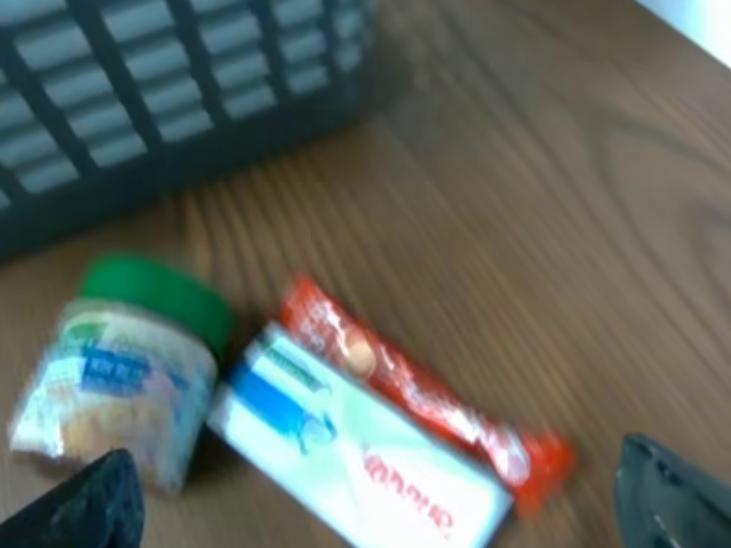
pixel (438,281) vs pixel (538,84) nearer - pixel (438,281)
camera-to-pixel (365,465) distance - 0.241 metres
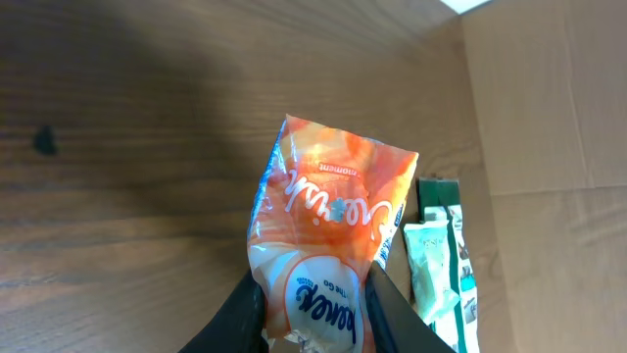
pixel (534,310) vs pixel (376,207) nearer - pixel (376,207)
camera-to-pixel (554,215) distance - 0.629 metres
